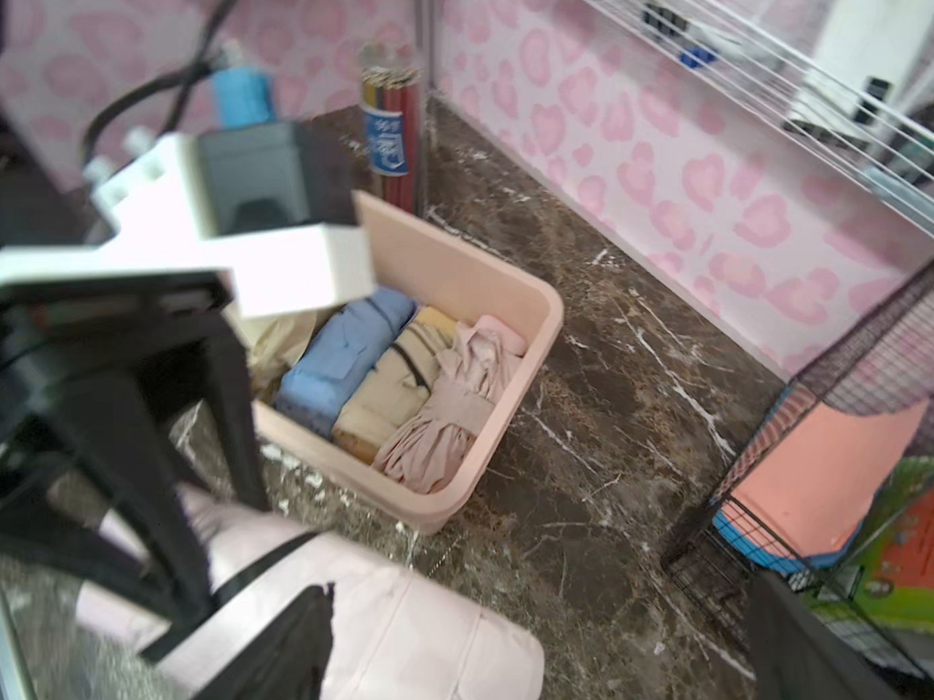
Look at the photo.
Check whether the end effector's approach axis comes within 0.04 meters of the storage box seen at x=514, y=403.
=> no
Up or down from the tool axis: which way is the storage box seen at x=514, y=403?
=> down
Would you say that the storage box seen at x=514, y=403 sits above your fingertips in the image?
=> yes
